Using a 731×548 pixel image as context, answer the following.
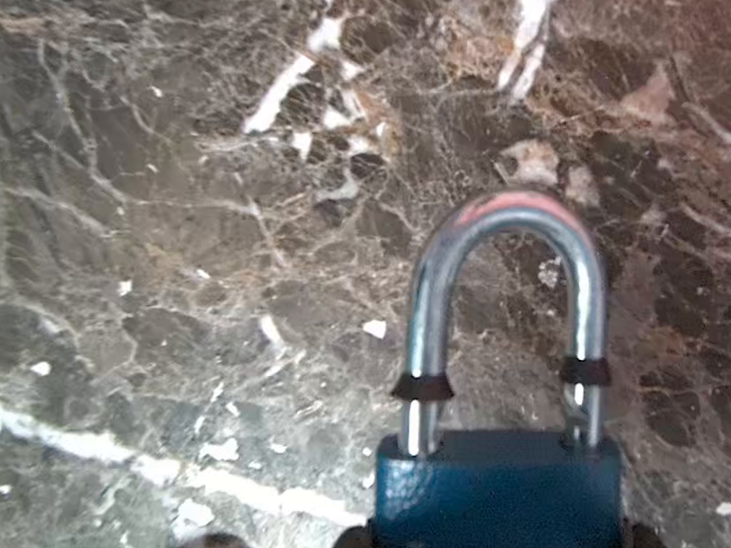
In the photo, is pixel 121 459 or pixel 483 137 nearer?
pixel 483 137

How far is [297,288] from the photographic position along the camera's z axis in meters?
0.171

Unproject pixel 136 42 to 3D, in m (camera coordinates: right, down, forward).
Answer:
(-0.063, -0.063, 0.184)

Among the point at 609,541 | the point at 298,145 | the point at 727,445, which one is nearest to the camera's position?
the point at 609,541

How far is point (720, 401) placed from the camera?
0.141 meters

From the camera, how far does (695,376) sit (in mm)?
143

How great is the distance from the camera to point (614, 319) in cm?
14.8

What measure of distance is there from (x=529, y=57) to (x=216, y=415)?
0.125 m

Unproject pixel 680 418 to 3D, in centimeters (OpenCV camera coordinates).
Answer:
(8.2, 3.5, 14.4)

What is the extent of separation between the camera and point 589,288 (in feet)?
0.280

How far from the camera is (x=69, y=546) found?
18.9 cm

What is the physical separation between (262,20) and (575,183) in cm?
9.8

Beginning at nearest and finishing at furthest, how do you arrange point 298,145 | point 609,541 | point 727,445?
point 609,541 → point 727,445 → point 298,145

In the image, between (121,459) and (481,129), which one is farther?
(121,459)

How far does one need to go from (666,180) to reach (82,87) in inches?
6.56

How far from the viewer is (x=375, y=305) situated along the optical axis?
0.166 m

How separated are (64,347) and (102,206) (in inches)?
1.49

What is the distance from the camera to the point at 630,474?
0.148 metres

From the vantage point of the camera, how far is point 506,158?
0.156 m

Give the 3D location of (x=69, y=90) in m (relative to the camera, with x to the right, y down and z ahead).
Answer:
(-0.082, -0.051, 0.189)

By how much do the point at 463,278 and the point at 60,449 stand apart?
11.9cm

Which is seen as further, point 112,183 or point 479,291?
point 112,183

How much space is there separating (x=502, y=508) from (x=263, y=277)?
0.342ft
